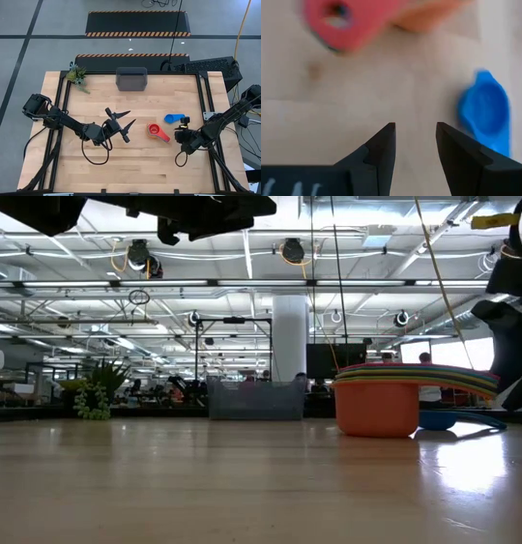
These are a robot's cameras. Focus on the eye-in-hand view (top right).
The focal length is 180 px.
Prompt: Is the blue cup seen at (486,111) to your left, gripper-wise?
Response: No

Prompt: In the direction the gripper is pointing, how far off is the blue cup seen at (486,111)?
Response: The blue cup seen at (486,111) is 5.3 cm ahead.

